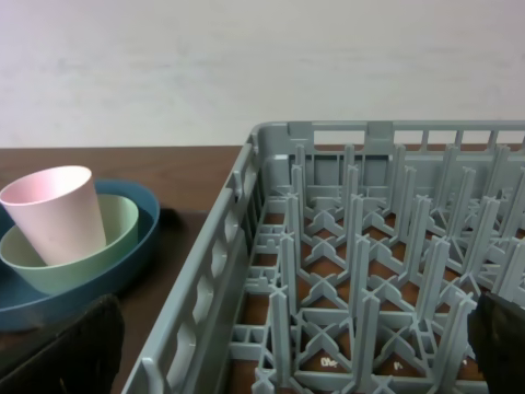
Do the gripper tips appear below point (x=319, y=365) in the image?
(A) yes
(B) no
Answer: B
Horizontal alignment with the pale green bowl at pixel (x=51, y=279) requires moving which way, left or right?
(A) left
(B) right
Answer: A
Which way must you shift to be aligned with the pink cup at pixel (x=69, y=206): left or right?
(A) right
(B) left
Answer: B
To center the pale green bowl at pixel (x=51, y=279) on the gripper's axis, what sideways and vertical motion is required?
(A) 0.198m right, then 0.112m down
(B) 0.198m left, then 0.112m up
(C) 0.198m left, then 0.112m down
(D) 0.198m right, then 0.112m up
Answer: C
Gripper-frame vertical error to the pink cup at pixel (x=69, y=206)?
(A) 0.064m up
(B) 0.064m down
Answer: B
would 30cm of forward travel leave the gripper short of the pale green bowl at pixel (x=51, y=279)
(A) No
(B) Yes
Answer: A
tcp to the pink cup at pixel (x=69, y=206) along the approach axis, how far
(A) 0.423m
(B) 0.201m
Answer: B
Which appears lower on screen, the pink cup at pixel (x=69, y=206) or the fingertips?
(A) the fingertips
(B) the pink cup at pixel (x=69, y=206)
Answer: A
